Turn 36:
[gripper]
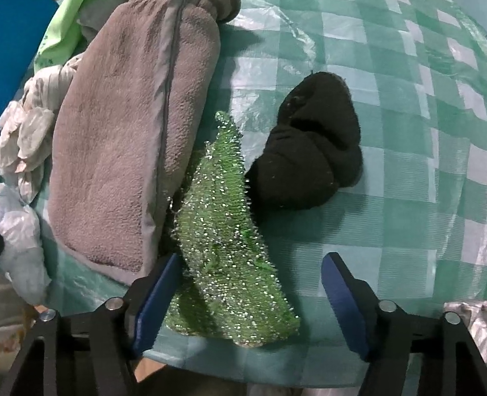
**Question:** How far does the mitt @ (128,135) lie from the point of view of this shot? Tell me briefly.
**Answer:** Measured from the camera, the mitt @ (128,135) is 0.117 m away.

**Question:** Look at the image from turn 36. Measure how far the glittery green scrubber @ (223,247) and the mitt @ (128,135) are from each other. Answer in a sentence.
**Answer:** The mitt @ (128,135) lies at a distance from the glittery green scrubber @ (223,247) of about 0.078 m.

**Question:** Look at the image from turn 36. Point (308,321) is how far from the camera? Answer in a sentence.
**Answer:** As far as I can tell, point (308,321) is 0.123 m from the camera.

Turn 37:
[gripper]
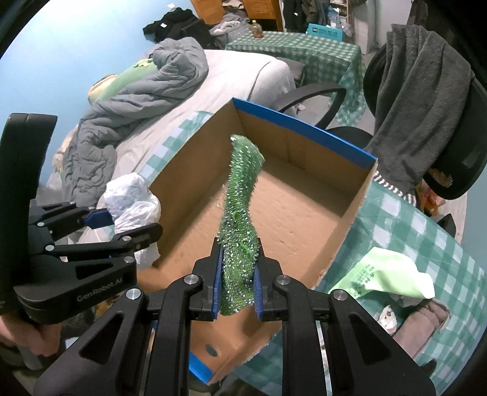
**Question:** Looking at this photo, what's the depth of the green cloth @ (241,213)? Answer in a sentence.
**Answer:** From the viewpoint of this photo, the green cloth @ (241,213) is 0.107 m away.

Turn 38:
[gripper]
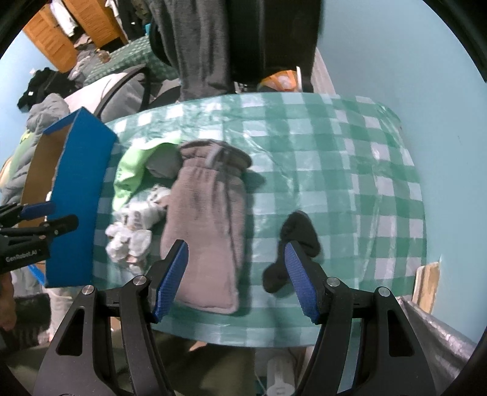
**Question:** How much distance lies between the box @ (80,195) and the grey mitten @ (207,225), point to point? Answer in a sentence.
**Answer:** The vector from the box @ (80,195) to the grey mitten @ (207,225) has a length of 0.236 m.

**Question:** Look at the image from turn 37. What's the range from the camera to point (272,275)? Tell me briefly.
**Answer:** Point (272,275) is at a depth of 0.087 m.

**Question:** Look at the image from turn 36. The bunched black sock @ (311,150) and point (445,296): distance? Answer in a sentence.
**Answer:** Measured in 3D, the distance from the bunched black sock @ (311,150) to point (445,296) is 0.134 m.

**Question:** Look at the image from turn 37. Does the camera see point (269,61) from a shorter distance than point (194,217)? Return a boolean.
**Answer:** false

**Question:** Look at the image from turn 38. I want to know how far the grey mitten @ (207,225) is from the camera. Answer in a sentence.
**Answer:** Looking through the camera, the grey mitten @ (207,225) is about 0.208 m away.

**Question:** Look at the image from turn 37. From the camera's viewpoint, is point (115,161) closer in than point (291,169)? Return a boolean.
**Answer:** false

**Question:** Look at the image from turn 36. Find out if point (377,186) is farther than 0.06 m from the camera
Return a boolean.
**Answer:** true

